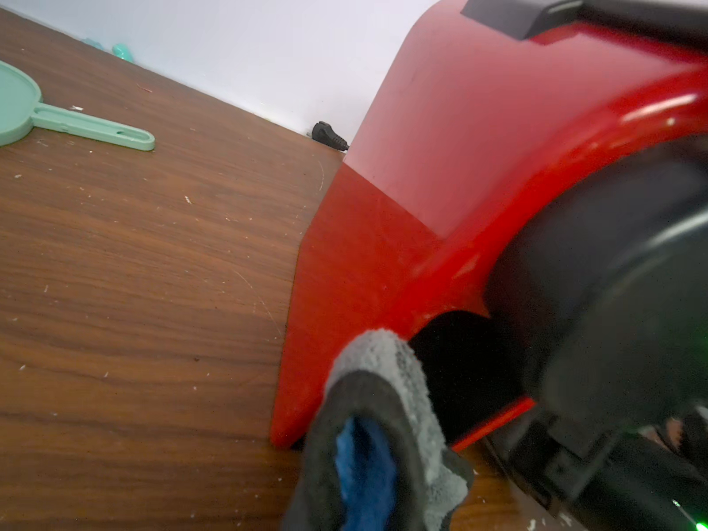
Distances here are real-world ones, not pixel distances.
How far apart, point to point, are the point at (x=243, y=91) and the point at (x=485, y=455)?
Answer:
The real-world distance between the point at (x=243, y=91) and the point at (x=485, y=455) is approximately 502 millimetres.
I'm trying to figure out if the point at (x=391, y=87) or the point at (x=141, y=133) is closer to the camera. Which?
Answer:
Of the two, the point at (x=391, y=87) and the point at (x=141, y=133), the one nearest the camera is the point at (x=391, y=87).
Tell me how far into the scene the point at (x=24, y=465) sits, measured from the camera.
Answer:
In camera coordinates, the point at (x=24, y=465) has a depth of 115 millimetres.
